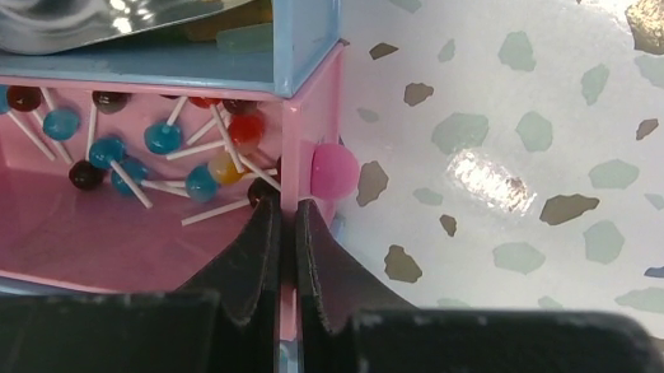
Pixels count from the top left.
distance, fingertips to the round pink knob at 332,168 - 0.019 meters
